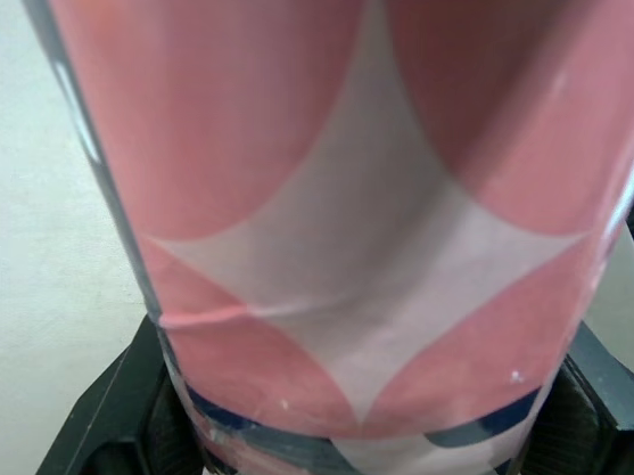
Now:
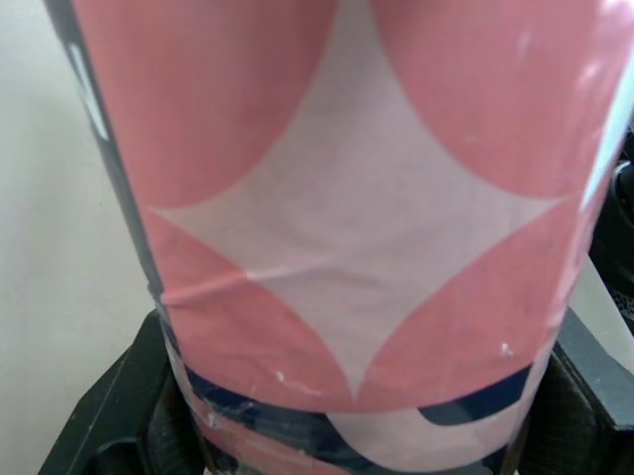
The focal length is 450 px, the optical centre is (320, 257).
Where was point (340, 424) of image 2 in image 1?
moved
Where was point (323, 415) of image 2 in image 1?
moved
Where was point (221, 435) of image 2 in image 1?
on the gripper
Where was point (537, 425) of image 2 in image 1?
on the gripper
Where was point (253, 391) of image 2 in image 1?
moved
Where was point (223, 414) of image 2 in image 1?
on the gripper
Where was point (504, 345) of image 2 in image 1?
moved
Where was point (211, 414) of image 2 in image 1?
on the gripper
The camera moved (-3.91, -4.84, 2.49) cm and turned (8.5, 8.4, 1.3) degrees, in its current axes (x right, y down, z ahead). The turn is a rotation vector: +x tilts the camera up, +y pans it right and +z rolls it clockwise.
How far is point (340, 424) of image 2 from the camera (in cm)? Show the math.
Match in image 1: it moved, so can't triangulate
Depth: about 5.4 cm
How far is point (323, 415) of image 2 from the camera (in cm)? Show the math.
Match in image 1: it moved, so can't triangulate
Depth: about 5.4 cm
